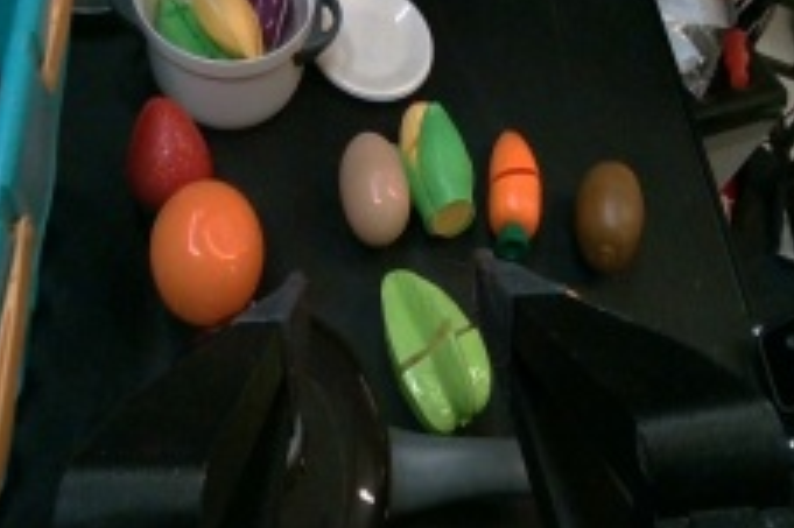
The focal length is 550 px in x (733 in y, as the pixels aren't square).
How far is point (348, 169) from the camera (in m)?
0.342
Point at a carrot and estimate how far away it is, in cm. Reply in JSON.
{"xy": [515, 187], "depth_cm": 36.8}
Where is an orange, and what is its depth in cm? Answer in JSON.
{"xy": [204, 250], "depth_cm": 28.4}
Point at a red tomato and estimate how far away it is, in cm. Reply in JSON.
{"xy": [162, 148], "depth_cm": 31.6}
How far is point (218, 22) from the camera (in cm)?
35.7
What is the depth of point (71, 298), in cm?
30.7
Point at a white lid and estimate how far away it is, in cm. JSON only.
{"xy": [372, 47], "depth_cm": 43.6}
